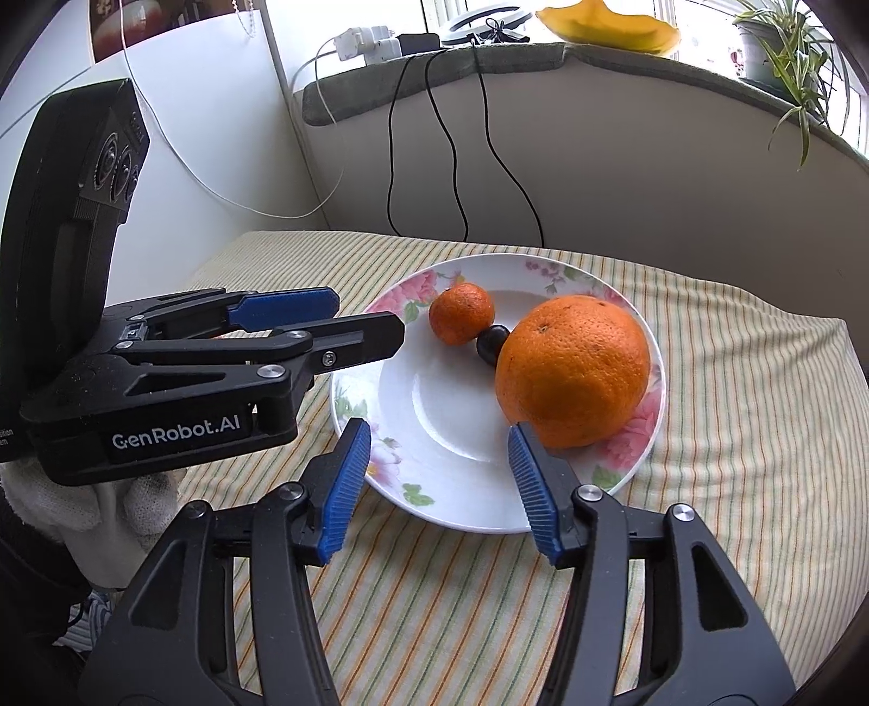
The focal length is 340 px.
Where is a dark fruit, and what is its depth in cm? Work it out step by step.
Pixel: (490, 341)
Opposite edges: (483, 359), (497, 325)
Size in pixels = sqrt((497 - 483)^2 + (359 - 325)^2) = 37 px
Physical size: about 2.1 cm
Distance from the camera = focal length * physical size / size in pixels = 340 * 2.1 / 37 = 19.3 cm
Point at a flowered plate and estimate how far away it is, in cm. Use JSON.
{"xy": [429, 408], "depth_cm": 18.3}
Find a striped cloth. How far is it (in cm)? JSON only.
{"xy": [429, 613], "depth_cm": 11.0}
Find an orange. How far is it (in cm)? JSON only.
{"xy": [571, 373], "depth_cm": 11.4}
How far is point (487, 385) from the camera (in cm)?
18.7
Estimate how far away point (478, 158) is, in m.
0.38
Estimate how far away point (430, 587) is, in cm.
11.9
